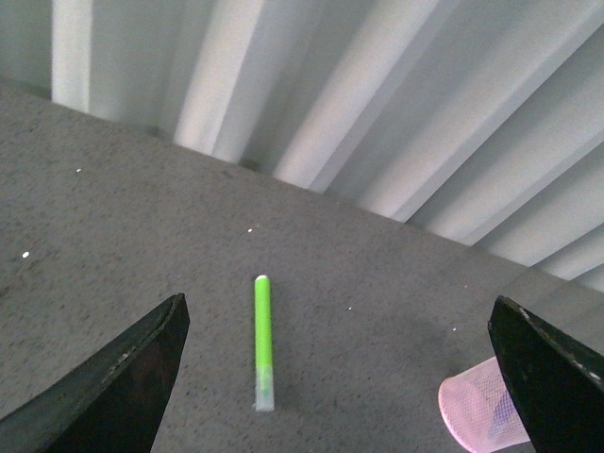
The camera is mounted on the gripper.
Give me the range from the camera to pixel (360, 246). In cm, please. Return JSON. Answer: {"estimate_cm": 54}
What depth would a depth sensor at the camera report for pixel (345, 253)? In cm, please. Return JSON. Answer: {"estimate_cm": 51}
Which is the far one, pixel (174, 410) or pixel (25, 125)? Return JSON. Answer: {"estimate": "pixel (25, 125)"}
